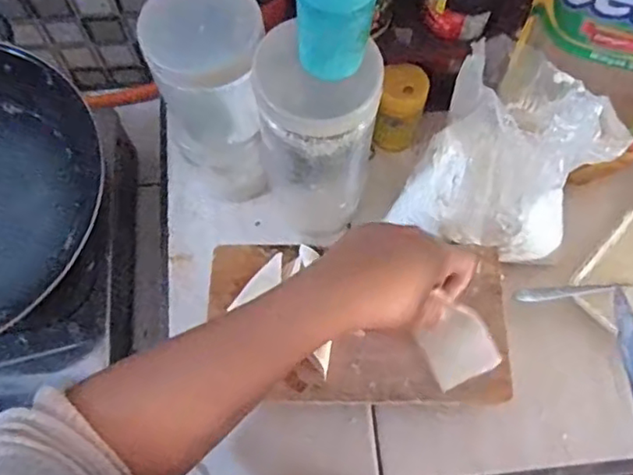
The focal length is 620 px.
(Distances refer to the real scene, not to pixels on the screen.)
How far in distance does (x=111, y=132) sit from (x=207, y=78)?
0.347 m

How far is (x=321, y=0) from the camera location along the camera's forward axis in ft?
1.154

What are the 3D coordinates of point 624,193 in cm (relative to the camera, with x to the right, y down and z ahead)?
(31.5, -4.5, 62.6)

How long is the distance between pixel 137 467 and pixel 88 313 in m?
0.320

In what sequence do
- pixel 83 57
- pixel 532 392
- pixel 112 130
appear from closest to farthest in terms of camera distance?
1. pixel 532 392
2. pixel 112 130
3. pixel 83 57

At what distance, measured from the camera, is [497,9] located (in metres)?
0.543

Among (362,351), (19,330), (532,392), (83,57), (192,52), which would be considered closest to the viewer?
(192,52)

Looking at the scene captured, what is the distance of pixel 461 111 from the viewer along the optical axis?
51.2cm

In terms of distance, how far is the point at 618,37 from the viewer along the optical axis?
457 millimetres

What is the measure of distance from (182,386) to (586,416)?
0.370 metres

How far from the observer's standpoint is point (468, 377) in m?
0.495

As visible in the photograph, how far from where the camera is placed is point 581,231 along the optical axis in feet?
1.987

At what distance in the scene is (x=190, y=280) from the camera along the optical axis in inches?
23.33

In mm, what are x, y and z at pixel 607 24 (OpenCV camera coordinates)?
(216, -158, 452)

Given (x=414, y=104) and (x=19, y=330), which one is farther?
(x=19, y=330)

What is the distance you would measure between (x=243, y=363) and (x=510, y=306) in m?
0.295

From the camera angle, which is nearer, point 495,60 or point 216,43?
point 216,43

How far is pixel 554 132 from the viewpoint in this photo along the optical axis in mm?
430

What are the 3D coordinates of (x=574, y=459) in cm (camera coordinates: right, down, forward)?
(22.1, 19.0, 52.7)

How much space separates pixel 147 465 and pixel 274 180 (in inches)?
11.22

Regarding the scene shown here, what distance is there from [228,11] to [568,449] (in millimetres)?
457

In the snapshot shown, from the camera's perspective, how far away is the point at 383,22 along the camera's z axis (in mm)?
549

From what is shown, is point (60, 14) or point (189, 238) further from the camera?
point (60, 14)
